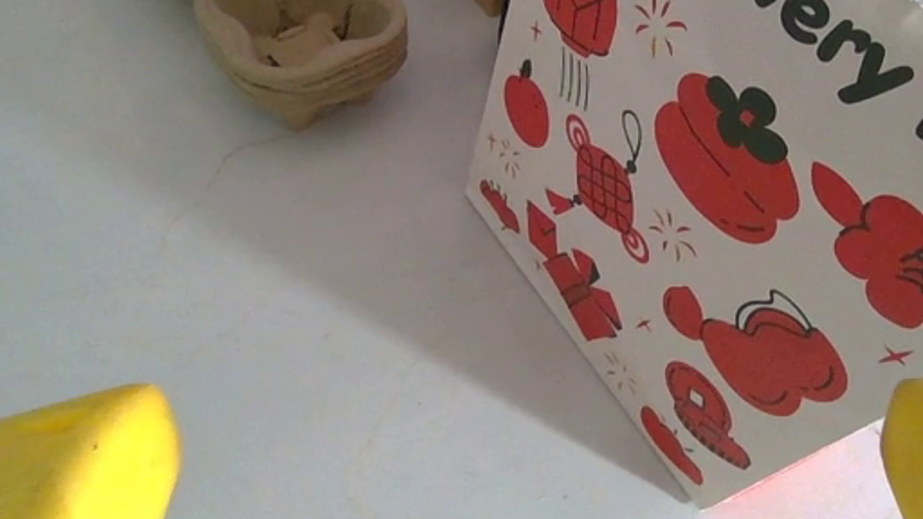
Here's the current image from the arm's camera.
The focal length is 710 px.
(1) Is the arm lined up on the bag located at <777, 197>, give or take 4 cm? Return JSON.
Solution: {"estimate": false}
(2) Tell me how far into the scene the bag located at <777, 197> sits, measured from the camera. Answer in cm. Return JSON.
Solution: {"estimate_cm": 21.3}
